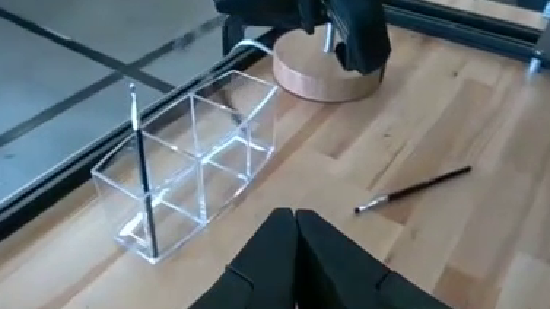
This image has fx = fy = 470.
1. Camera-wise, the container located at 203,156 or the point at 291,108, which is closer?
the container located at 203,156
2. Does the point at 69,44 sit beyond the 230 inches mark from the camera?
nope
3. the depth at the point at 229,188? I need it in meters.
0.453 meters
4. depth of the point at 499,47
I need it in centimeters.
67.3 centimeters
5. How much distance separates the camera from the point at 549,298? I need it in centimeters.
37.3 centimeters
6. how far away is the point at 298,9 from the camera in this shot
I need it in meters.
0.377 meters
